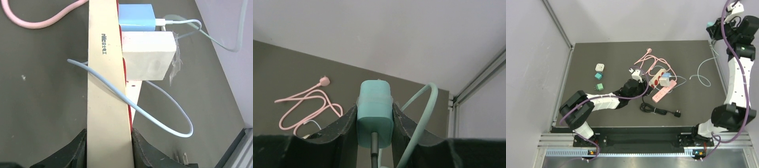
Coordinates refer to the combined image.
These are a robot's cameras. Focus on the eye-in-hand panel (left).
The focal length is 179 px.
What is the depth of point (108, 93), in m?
0.128
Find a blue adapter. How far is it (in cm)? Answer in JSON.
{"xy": [137, 17], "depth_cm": 19.8}
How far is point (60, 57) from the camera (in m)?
0.244
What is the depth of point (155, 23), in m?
0.197
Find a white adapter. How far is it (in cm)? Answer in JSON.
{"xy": [149, 55], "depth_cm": 18.2}
